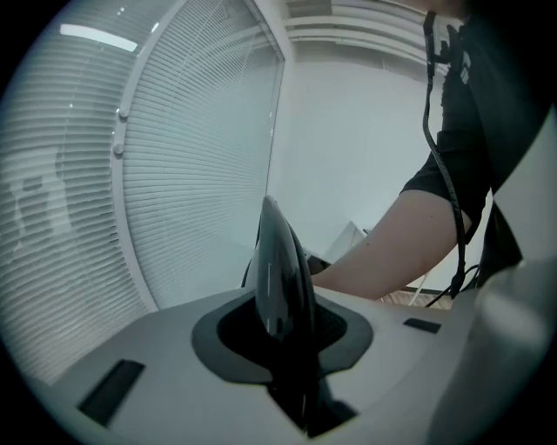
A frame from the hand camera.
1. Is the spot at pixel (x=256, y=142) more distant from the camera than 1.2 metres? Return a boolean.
false
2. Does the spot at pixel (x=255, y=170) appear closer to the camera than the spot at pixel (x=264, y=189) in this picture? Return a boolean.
true
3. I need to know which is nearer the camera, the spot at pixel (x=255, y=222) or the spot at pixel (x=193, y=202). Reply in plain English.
The spot at pixel (x=193, y=202) is in front.
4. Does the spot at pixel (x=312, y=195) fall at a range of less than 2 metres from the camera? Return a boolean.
true
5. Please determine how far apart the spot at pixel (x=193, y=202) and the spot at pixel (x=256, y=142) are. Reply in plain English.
Straight line: 0.68 metres.
